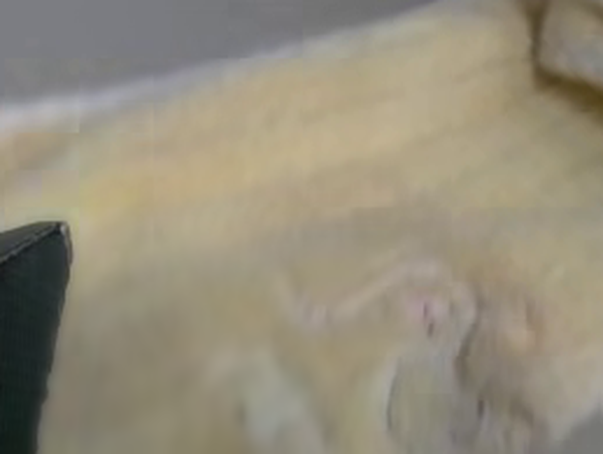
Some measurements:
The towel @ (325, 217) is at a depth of 17 cm.
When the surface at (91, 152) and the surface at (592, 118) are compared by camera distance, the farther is the surface at (592, 118).
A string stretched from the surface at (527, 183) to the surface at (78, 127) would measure 9 cm.
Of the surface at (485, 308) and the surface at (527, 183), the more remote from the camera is the surface at (527, 183).
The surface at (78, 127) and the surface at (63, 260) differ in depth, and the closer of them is the surface at (63, 260).
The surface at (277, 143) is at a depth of 18 cm.
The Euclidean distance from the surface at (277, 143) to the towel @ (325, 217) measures 2 cm.
